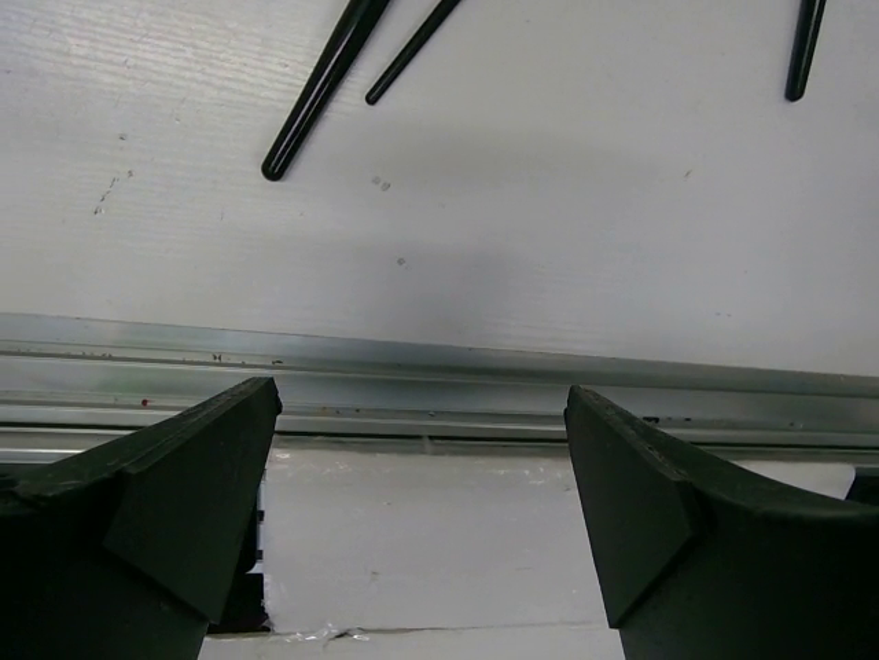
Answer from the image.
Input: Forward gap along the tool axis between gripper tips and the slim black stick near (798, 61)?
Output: 199 mm.
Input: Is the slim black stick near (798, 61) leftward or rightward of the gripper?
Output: Right.
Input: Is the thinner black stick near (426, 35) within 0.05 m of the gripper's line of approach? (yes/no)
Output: Yes.
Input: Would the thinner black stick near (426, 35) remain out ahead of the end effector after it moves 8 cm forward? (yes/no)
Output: Yes.
